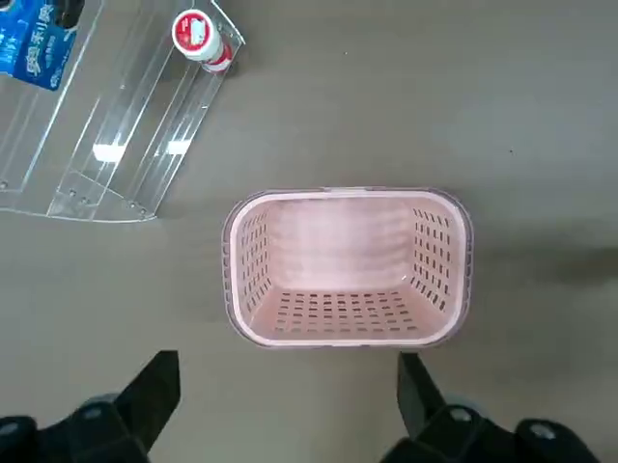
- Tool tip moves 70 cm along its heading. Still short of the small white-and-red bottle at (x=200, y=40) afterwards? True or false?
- false
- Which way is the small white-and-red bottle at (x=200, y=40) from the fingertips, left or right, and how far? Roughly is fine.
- Looks like 0.13 m to the left.
